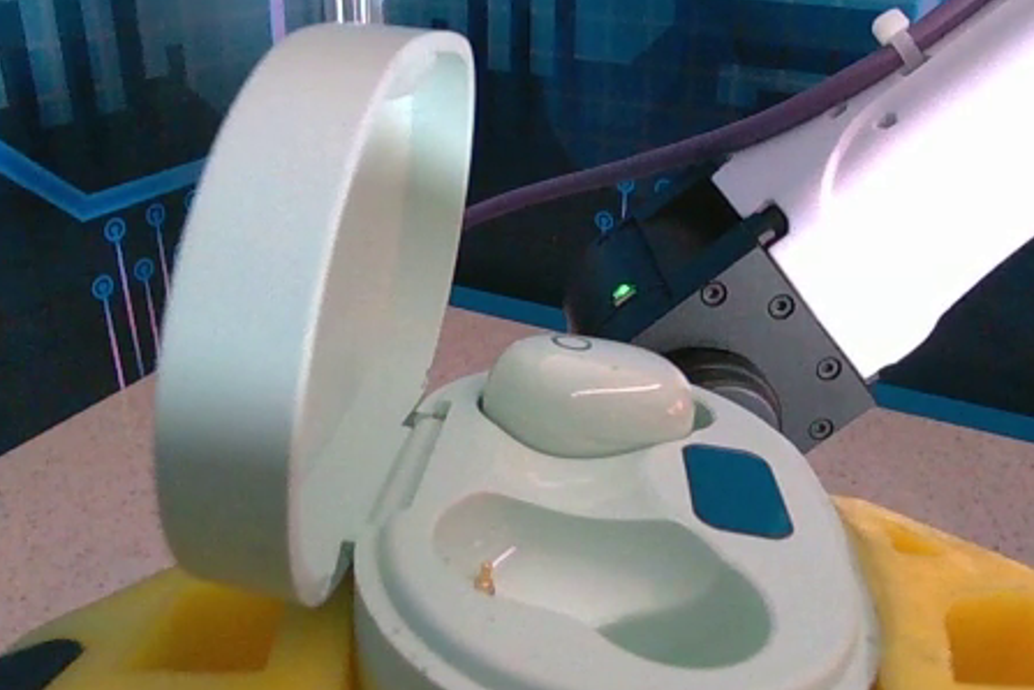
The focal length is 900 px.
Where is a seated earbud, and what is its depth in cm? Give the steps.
Location: (570, 394)
Edge pixels: (482, 397), (690, 397)
Size in the image = 690 - 482 = 208 px
Physical size ~ 2.0 cm
Distance from the camera = focal length * physical size / size in the image = 900 * 2.0 / 208 = 8.7 cm
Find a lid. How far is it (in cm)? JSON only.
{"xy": [313, 272], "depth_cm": 5.0}
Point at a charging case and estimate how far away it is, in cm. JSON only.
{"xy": [653, 610], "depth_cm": 6.4}
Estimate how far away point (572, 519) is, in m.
0.07
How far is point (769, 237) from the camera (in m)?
0.21
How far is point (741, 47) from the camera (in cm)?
71.1
